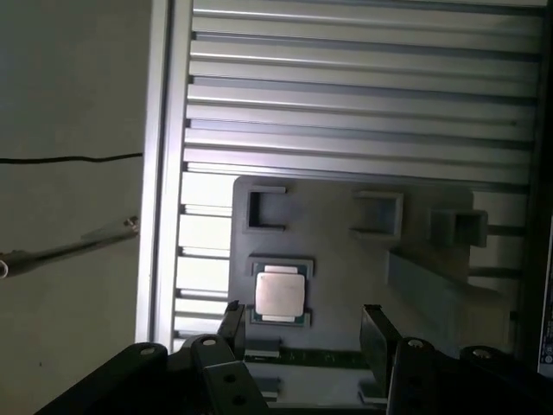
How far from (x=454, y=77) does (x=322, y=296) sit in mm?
232

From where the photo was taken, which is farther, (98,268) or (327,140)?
(98,268)

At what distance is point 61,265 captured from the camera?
1140 millimetres

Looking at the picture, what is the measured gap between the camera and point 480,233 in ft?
0.882

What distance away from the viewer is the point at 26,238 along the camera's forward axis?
113.9 centimetres

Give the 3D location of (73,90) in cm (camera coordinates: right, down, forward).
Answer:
(-67.8, -40.2, 112.1)

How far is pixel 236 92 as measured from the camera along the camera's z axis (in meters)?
0.311

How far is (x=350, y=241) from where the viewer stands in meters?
0.308

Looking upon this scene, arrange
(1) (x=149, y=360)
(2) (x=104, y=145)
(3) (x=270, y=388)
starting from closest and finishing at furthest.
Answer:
1. (1) (x=149, y=360)
2. (3) (x=270, y=388)
3. (2) (x=104, y=145)

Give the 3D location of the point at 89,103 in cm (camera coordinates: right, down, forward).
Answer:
(-62.2, -35.9, 112.1)

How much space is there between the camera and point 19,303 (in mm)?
1151

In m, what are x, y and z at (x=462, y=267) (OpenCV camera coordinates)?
(0.170, 0.051, 0.310)

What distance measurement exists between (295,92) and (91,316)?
45.54 inches

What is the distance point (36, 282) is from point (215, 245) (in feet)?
3.746

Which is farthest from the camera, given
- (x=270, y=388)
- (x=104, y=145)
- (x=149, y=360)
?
(x=104, y=145)

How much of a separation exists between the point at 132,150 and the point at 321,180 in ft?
3.219

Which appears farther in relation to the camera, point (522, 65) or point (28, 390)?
point (28, 390)

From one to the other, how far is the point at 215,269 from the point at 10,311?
1229 mm

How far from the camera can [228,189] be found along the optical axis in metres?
0.315

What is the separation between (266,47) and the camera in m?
0.309

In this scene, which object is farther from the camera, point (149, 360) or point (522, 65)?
point (522, 65)

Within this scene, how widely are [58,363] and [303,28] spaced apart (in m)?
1.349

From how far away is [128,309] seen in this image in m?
1.142
